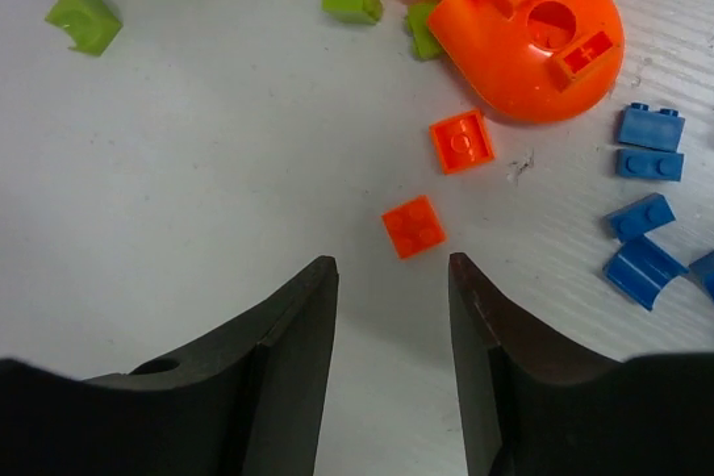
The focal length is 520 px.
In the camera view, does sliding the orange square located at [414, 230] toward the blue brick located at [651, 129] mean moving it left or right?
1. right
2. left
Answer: 1
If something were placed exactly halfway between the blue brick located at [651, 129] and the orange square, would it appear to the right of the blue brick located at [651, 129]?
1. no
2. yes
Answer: 1
